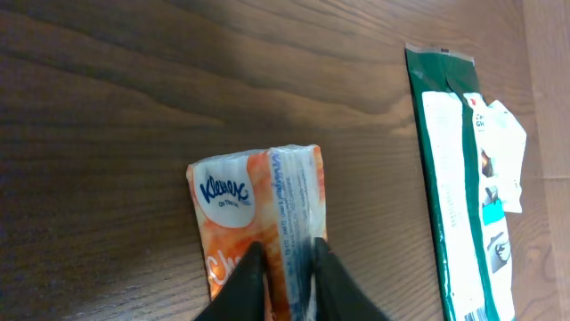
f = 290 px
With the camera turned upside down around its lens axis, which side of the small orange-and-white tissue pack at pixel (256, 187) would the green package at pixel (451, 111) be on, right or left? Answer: Left
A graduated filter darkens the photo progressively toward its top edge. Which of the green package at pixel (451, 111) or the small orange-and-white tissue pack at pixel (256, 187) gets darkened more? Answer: The green package
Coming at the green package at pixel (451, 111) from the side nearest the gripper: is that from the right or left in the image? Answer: Left
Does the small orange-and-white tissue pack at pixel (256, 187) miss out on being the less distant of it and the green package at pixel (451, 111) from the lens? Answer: No
